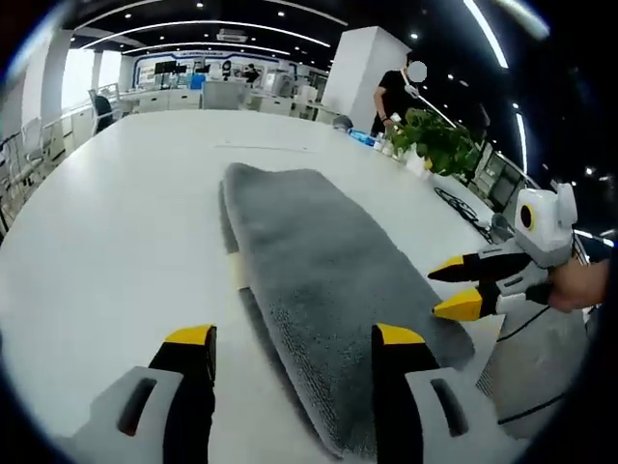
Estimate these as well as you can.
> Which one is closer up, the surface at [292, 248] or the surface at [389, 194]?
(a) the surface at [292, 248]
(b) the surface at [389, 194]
a
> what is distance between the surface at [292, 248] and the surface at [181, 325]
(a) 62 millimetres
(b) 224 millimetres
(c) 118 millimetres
c
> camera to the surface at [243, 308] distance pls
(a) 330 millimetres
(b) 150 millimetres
b
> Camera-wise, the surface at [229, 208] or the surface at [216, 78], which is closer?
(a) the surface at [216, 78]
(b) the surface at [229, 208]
b
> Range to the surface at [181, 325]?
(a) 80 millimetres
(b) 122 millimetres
b
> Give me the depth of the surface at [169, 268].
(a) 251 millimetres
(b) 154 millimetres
b
